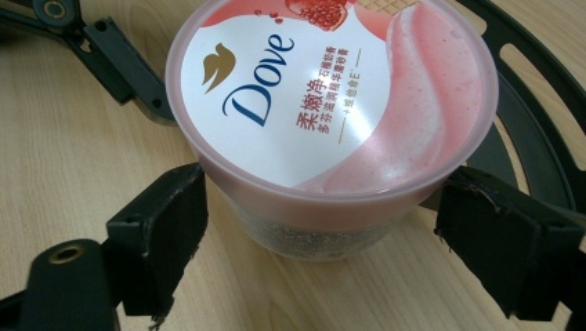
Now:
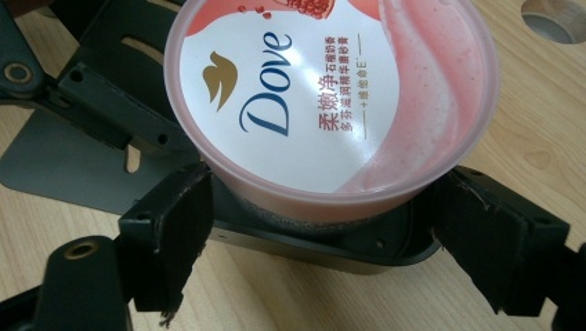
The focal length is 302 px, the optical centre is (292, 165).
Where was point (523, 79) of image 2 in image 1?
out of view
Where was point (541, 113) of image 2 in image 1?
out of view
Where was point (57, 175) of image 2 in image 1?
hidden
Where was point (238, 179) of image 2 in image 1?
moved
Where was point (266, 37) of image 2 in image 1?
moved
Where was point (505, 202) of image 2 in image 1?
on the gripper
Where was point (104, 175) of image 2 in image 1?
hidden
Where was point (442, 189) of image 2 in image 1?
on the gripper
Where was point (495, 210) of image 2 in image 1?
on the gripper
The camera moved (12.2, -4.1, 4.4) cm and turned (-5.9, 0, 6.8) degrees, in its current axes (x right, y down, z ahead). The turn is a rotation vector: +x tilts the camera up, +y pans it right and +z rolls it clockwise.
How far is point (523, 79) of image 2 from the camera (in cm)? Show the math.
Match in image 1: out of view, so can't triangulate
Depth ≈ 19.3 cm
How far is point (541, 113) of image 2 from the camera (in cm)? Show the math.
Match in image 1: out of view, so can't triangulate
Depth ≈ 18.3 cm
